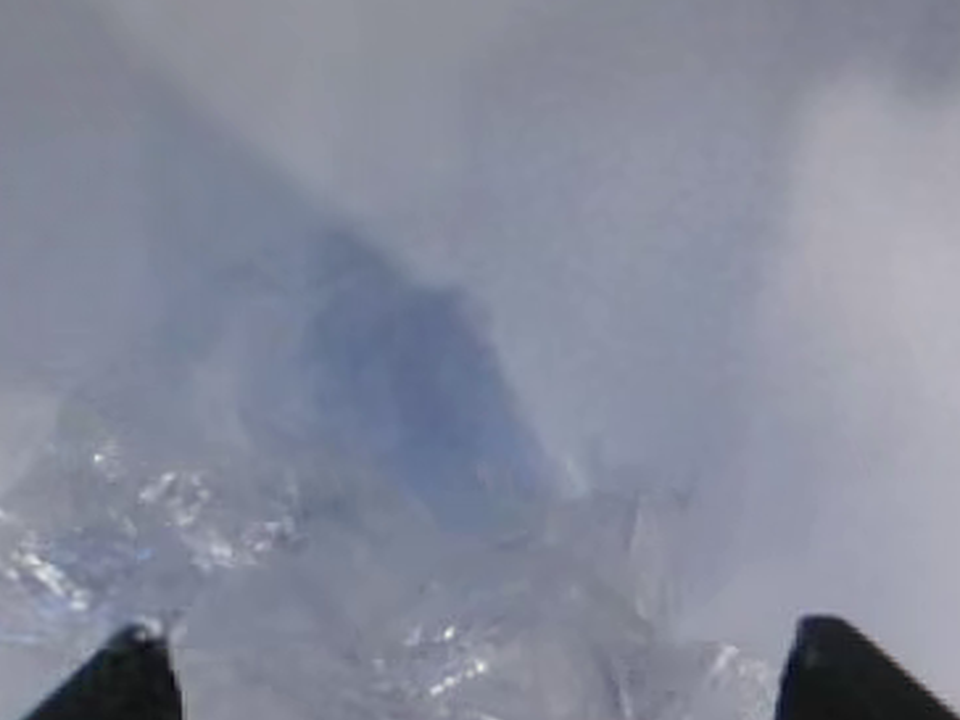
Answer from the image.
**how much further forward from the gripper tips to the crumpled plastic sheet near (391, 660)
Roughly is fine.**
Approximately 4 centimetres.

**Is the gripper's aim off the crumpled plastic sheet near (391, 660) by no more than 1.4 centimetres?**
No.

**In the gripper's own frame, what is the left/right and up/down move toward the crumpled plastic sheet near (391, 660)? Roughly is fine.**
1 centimetre left, then 3 centimetres down.

